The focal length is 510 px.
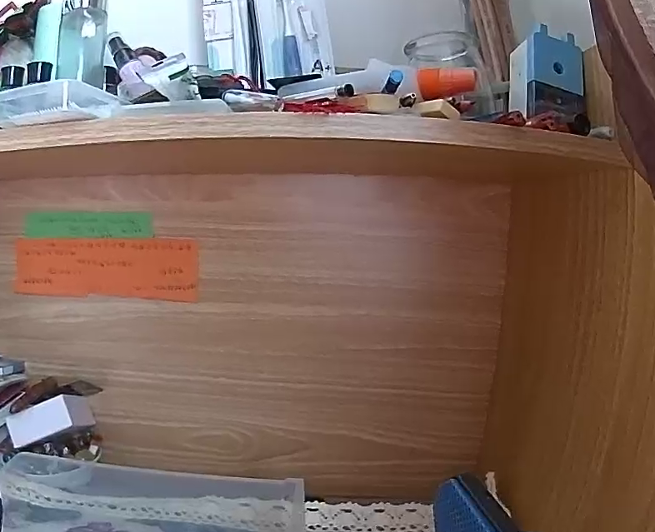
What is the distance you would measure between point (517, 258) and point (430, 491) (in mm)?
272

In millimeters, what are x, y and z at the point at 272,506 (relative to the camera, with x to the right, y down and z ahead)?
(-46, 226, 448)

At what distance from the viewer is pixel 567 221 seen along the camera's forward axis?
0.390 meters

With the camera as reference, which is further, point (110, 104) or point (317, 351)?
point (317, 351)

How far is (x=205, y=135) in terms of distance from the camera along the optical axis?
282 mm

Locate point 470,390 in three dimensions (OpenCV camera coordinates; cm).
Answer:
(15.7, 12.7, 52.9)

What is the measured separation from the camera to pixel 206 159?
15.50 inches

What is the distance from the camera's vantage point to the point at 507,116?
29.4cm

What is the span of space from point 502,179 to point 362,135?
0.778 ft

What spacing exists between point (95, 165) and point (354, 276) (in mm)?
267

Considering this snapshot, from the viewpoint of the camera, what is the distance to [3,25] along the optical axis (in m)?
0.400

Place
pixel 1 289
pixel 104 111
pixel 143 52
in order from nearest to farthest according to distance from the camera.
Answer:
1. pixel 104 111
2. pixel 143 52
3. pixel 1 289

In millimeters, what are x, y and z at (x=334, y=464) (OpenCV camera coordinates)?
(13, 213, 529)

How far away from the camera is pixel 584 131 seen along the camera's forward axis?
0.301 m

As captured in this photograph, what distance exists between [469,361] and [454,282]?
0.085m

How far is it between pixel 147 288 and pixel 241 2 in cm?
30.4

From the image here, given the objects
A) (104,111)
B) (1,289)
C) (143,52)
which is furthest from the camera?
(1,289)

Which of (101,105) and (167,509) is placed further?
(167,509)

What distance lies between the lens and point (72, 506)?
0.406 meters

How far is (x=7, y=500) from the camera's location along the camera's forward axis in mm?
384

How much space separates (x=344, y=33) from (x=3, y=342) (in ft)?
1.670

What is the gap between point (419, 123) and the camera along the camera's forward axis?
289 millimetres
